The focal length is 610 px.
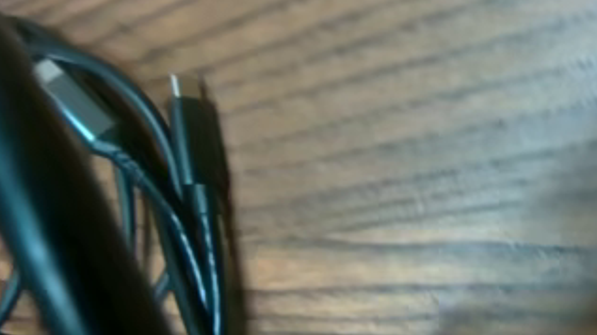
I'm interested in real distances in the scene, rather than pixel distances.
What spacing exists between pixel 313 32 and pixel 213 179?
0.147ft

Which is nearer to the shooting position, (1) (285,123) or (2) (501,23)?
(2) (501,23)

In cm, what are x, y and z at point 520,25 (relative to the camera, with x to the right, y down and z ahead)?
(4.8, -3.1, 12.8)

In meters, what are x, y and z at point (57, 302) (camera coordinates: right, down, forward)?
(-0.016, 0.009, 0.043)

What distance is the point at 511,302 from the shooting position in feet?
0.411

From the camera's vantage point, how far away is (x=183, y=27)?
0.562 feet

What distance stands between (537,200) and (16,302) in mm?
146

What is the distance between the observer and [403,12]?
14.1cm

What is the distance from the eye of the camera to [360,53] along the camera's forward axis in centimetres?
14.6

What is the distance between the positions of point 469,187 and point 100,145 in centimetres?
9.7

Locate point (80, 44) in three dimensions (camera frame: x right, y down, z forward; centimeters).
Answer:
(-6.3, -3.6, 18.9)

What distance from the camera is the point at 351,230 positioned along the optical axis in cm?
14.4

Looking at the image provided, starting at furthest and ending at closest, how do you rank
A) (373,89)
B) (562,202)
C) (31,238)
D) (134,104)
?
1. (134,104)
2. (373,89)
3. (562,202)
4. (31,238)

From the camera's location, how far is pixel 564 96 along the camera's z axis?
12.3 cm

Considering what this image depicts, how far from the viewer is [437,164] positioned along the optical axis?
0.135 m

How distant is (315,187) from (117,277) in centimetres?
10.7

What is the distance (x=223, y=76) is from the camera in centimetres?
16.4

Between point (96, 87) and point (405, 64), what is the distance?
3.50 inches

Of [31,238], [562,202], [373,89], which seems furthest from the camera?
[373,89]

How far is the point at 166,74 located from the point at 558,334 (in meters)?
0.120

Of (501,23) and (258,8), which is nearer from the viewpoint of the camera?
(501,23)

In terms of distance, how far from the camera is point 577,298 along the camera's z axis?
119 millimetres
